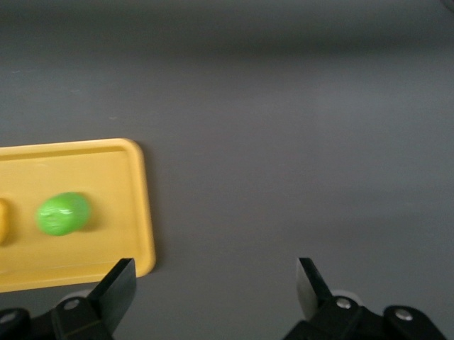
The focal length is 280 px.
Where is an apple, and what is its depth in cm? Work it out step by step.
Position in the image: (62, 213)
Edges: (56, 195), (69, 232)
Size in the image = sqrt((69 - 56)^2 + (232 - 195)^2) = 39 px
True size: about 7.0 cm
Depth = focal length * true size / size in the image = 280 * 7.0 / 39 = 50.3 cm
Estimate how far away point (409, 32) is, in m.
0.535
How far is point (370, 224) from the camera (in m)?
0.572
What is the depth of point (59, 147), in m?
0.491
